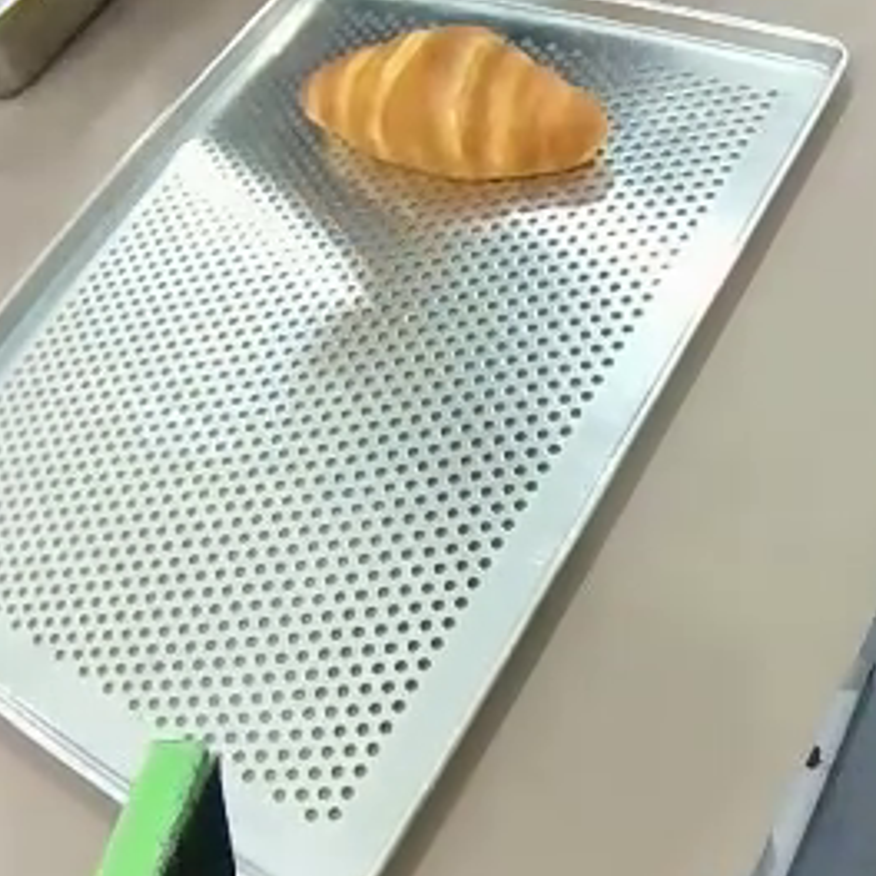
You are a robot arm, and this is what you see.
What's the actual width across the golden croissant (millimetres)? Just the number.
67
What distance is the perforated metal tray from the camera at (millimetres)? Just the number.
441
